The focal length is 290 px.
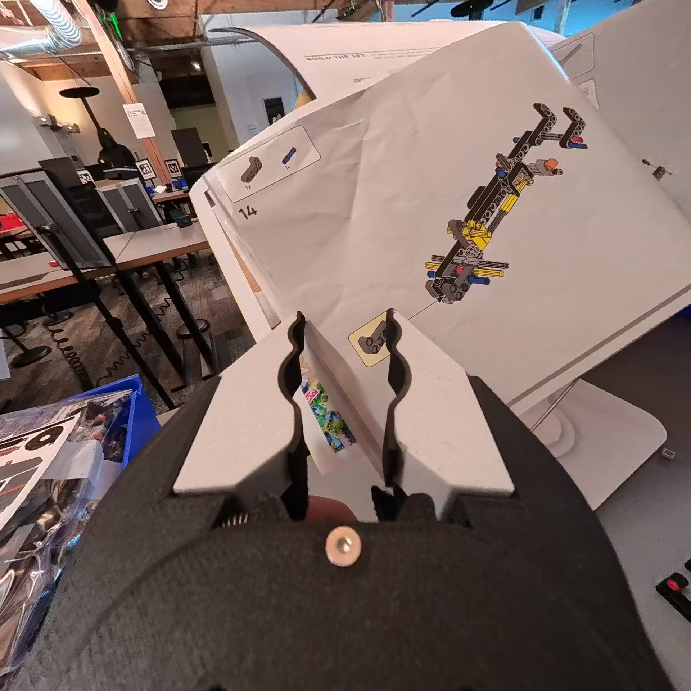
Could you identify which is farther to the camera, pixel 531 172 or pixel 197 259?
pixel 197 259

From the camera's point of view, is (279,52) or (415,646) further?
(279,52)

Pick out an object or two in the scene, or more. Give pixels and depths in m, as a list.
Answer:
- grey table (643, 531): 0.234 m
- instruction booklet (430, 194): 0.160 m
- white stand (605, 445): 0.292 m

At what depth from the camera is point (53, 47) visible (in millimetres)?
4032

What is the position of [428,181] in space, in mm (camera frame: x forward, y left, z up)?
(161, -46, 91)

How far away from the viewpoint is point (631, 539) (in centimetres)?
23.0

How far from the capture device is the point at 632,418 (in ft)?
1.018

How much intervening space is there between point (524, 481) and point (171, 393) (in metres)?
1.922

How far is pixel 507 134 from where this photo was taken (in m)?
0.167

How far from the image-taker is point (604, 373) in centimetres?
37.0

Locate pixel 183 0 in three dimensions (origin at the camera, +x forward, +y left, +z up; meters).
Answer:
(4.558, 2.544, 5.418)

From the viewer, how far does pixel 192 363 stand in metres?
1.882

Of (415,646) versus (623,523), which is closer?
(415,646)

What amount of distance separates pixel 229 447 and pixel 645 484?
0.368 m

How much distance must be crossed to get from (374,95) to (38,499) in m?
0.321

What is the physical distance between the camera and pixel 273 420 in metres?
0.077

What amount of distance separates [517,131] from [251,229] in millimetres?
161

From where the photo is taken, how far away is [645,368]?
1.203 feet
